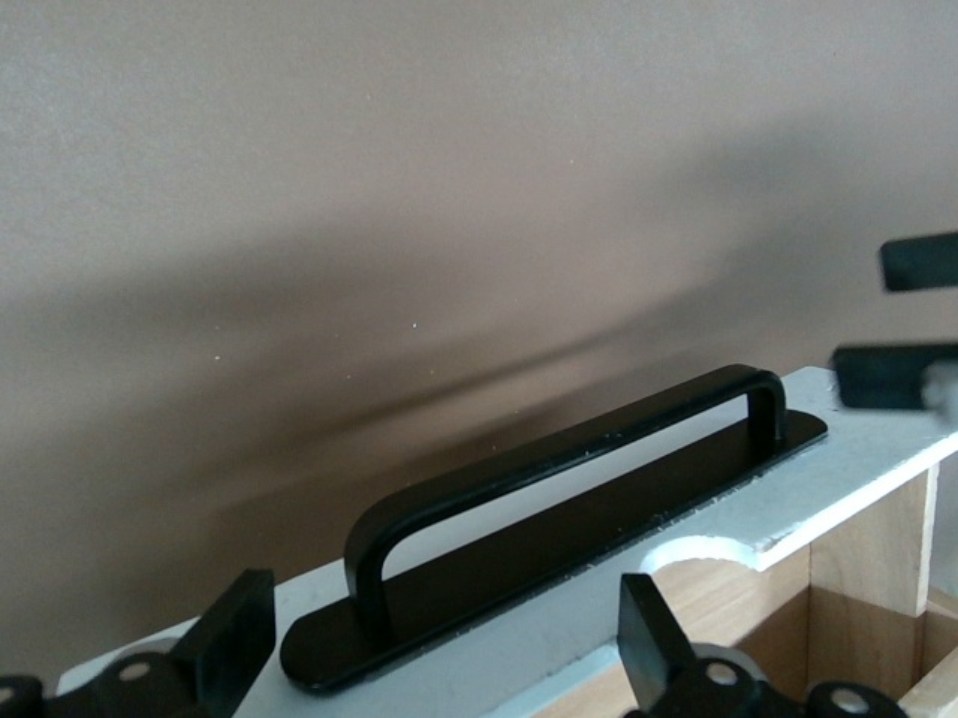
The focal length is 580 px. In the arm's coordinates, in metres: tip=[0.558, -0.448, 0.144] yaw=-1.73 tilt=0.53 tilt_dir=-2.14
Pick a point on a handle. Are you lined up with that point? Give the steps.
Handle: pixel (437, 500)
Going straight down, the gripper lands at: (319, 416)
Gap right in the image: about 0.003 m
Gap up in the image: about 0.021 m (as if seen from straight overhead; perspective puts the point's pixel below the landing spot)
Image right, in the arm's axes = (cos(yaw), sin(yaw)) = (cos(-1.73), sin(-1.73)) = (-0.159, -0.987)
Image up, in the arm's axes = (-sin(yaw), cos(yaw)) = (0.987, -0.159)
Move = gap right * image right + gap up * image up = 0.003 * (-0.159, -0.987) + 0.021 * (0.987, -0.159) = (0.020, -0.006) m
New position = tip + move = (0.558, -0.448) + (0.020, -0.006) = (0.578, -0.454) m
Distance to move = sqrt(0.020^2 + (-0.006)^2) = 0.021 m
Lined up (within 0.02 m)? 0.021 >= 0.02, so no
